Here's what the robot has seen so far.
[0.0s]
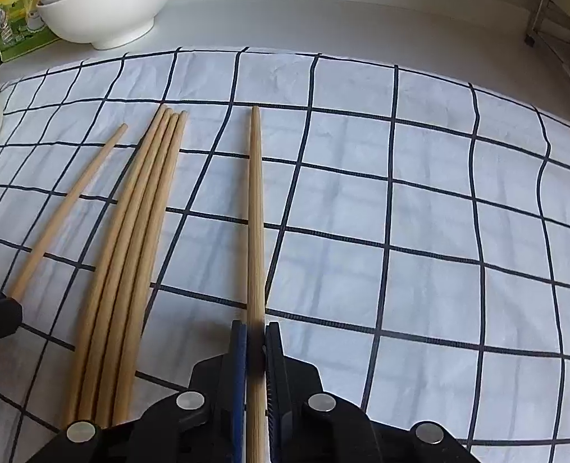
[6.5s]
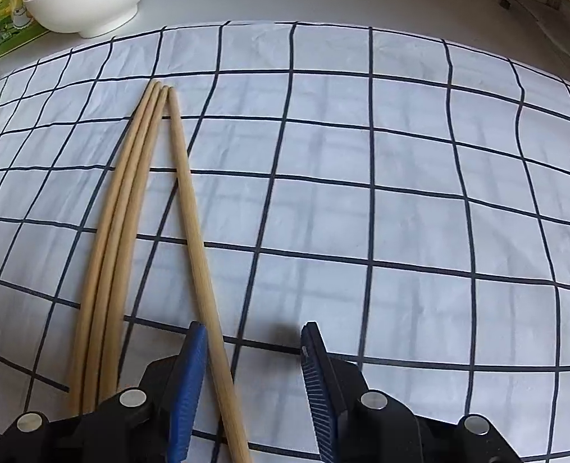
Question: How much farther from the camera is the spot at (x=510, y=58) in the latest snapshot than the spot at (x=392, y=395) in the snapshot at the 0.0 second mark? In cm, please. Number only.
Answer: 10.8

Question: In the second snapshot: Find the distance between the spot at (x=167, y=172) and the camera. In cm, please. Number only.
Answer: 16.8

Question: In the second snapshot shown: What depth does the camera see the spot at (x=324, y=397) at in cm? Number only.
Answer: 8.0

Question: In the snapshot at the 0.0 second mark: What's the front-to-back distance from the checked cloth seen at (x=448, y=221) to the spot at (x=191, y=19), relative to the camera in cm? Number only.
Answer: 13.2

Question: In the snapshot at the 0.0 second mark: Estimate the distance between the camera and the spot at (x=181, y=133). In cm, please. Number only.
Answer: 18.6

